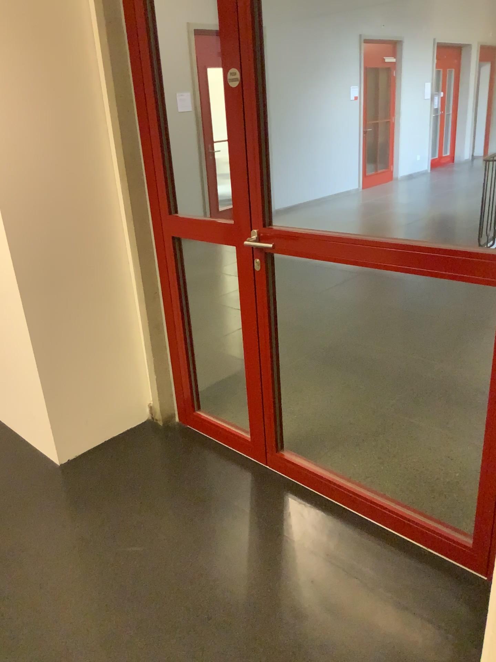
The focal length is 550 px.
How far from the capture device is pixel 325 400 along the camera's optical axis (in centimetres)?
299

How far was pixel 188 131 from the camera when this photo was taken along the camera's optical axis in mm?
2719

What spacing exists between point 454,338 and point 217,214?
1.88 meters

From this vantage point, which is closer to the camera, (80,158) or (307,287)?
(80,158)

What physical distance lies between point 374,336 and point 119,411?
72.5 inches

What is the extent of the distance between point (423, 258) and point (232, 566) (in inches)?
48.7

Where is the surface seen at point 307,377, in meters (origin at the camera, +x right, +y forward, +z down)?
(0.36, 3.25, 0.32)

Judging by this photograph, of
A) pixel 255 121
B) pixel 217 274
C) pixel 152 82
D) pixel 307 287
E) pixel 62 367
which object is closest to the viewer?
pixel 255 121

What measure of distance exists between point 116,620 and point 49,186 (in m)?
1.65

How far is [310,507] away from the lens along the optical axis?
2.19 metres

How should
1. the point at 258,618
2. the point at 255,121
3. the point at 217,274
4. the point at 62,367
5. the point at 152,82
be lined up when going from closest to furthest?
the point at 258,618
the point at 255,121
the point at 152,82
the point at 62,367
the point at 217,274

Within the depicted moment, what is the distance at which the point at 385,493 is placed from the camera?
2225 mm

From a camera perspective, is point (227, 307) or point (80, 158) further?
point (227, 307)

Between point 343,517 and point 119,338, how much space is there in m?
1.34

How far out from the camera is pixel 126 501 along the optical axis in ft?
7.57

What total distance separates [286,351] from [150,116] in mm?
1786

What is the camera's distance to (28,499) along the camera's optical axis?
237 cm

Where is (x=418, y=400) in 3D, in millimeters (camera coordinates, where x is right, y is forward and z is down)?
(917, 2930, 411)

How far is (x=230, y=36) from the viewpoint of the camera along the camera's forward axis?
1856mm

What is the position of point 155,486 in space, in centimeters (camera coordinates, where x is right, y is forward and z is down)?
(-40, 239, 71)

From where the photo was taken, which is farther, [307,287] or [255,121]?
[307,287]

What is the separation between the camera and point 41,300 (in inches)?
92.3

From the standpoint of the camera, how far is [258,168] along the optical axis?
1.98 metres
